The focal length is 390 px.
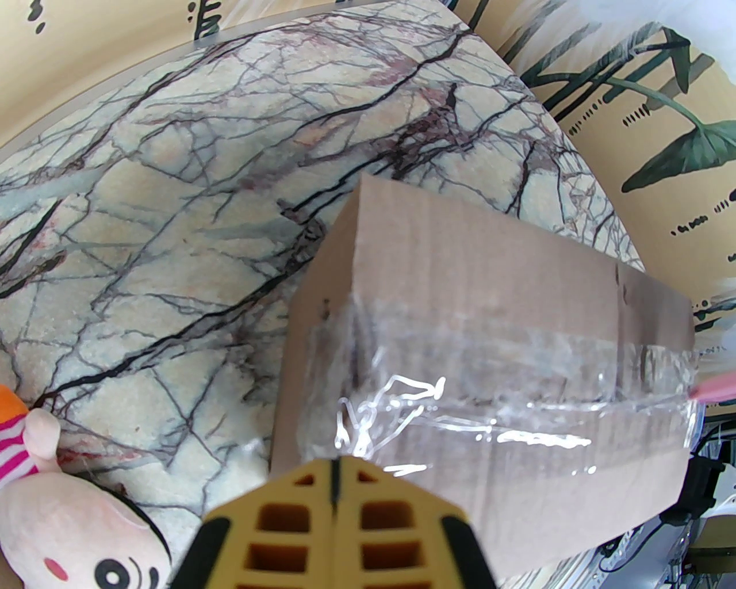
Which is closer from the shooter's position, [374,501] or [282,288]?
[374,501]

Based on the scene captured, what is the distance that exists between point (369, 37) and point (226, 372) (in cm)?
37.8

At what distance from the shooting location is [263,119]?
300 mm

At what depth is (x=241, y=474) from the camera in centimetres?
22.7

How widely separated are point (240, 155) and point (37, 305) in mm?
196

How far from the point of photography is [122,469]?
0.203 metres

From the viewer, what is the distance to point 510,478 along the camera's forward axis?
10.3 centimetres

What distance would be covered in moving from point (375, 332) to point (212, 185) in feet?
0.713

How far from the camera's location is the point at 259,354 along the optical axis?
25.3 cm

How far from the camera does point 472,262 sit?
0.116 meters

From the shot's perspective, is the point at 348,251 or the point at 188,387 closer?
the point at 348,251

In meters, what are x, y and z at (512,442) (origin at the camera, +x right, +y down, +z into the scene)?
(0.057, 0.051, 0.105)

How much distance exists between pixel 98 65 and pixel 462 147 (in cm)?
37.0

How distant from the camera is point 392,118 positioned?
341mm

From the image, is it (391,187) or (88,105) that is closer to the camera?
(391,187)

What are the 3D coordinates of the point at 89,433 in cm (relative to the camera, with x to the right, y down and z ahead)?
(-16.5, 10.1, 20.2)

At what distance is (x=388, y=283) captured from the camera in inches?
4.19
